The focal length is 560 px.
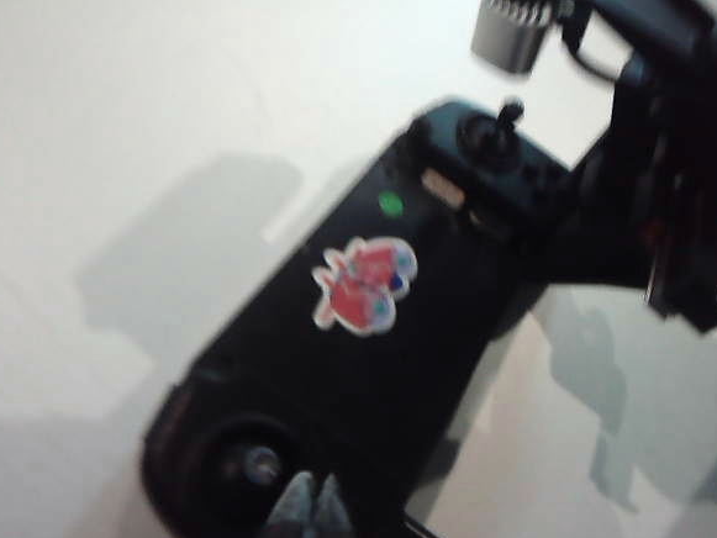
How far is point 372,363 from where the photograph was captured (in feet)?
0.612

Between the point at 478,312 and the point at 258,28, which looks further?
the point at 258,28

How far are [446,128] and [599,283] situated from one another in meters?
0.089

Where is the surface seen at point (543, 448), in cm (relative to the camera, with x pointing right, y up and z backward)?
(8.0, -7.8, -24.1)

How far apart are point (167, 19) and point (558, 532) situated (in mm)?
274

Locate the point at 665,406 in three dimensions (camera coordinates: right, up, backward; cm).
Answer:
(15.6, -7.0, -28.2)

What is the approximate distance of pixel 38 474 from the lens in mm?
165

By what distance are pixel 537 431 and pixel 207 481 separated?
0.503ft

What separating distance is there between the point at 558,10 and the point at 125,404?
0.600 feet

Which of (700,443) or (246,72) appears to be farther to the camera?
(700,443)

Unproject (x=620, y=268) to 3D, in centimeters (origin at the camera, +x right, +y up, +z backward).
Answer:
(9.7, 0.0, -20.6)

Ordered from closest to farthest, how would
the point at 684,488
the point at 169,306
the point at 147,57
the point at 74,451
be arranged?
1. the point at 74,451
2. the point at 169,306
3. the point at 147,57
4. the point at 684,488

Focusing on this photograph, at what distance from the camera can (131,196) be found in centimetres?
21.1

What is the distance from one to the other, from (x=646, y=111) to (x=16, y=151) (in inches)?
8.82

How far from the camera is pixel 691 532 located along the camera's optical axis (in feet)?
0.842

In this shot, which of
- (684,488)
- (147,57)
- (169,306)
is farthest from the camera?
(684,488)

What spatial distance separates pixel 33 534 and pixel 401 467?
0.107 meters

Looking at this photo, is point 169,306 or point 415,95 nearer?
point 169,306

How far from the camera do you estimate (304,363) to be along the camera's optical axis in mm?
178

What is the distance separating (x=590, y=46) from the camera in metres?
0.385

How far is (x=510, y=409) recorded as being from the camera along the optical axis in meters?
0.242

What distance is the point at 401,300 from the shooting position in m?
0.203

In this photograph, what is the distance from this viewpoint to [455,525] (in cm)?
21.1
